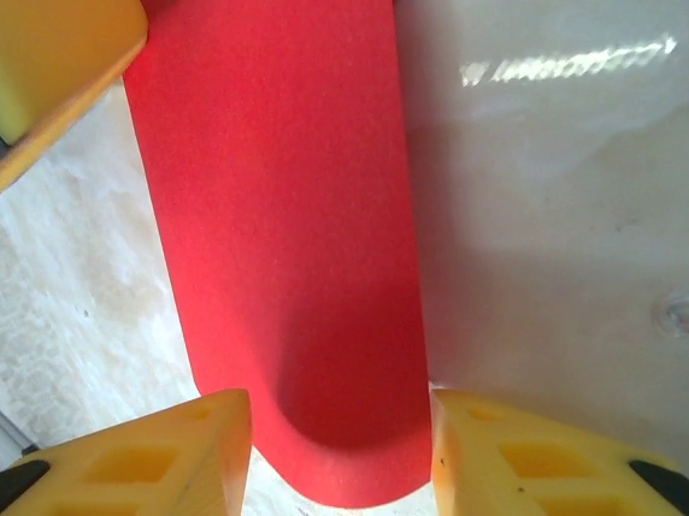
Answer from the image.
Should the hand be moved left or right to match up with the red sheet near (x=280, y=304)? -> Left
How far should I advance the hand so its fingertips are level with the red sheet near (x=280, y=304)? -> 1.6 cm
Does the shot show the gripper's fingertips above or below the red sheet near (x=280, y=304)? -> Below
